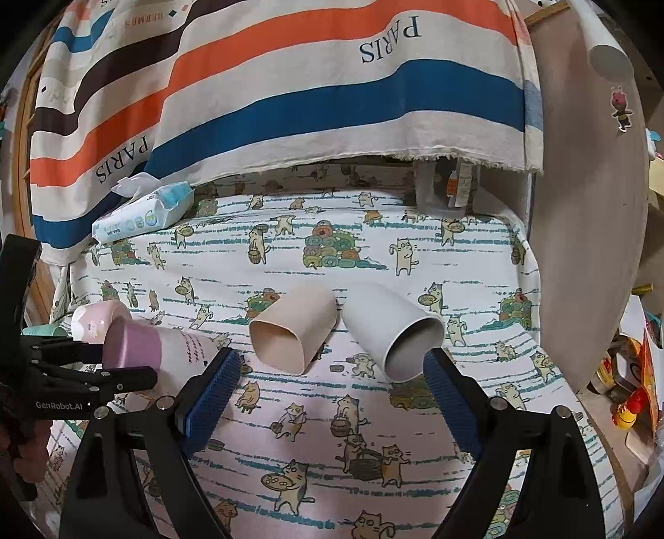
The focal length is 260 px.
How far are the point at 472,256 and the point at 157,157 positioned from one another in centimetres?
54.5

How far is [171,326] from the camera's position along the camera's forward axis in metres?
0.36

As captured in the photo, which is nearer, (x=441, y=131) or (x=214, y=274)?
(x=441, y=131)

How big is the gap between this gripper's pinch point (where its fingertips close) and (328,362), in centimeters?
17.2

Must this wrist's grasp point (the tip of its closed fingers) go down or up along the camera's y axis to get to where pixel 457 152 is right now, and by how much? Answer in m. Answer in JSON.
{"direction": "up", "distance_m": 0.168}

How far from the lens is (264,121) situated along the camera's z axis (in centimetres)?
30.5

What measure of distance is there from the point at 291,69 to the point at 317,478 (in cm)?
46.2

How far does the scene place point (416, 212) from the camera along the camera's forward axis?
13.16 inches

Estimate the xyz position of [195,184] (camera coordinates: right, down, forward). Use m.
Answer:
(-0.253, -0.178, 0.401)

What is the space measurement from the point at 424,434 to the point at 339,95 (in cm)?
40.8

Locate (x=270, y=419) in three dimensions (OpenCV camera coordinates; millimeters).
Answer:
(-60, 135, 215)

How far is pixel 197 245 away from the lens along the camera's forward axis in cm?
34.4

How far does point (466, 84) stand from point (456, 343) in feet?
1.05

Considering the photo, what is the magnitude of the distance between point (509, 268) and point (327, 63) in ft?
1.31

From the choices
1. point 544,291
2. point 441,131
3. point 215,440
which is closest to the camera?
point 215,440

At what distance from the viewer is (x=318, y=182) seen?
0.45 m

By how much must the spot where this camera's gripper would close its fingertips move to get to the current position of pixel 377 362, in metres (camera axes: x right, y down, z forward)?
(0.045, 0.049, 0.120)

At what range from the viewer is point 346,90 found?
275mm

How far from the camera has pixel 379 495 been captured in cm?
14.1

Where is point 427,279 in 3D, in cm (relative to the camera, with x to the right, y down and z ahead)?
(13.3, 0.0, 34.2)

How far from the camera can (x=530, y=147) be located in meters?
0.21

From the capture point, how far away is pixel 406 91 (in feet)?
0.71

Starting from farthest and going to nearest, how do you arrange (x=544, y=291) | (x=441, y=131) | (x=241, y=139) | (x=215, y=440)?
(x=241, y=139) > (x=544, y=291) > (x=441, y=131) > (x=215, y=440)

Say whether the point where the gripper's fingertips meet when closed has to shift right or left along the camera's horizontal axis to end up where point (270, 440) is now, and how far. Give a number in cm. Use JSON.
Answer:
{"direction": "left", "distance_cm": 5.7}

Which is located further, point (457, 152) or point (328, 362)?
point (328, 362)

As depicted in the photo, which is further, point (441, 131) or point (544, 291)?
point (544, 291)

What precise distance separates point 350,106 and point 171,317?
439 millimetres
